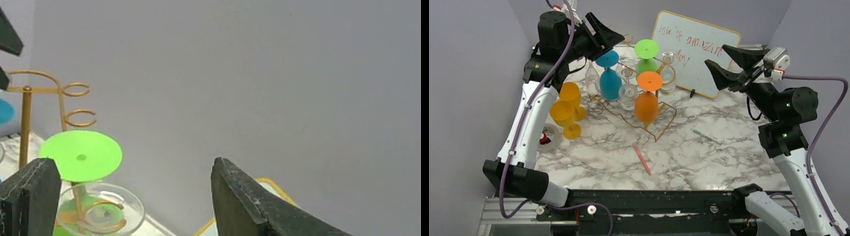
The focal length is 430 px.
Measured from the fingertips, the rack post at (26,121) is 40.6 cm away.
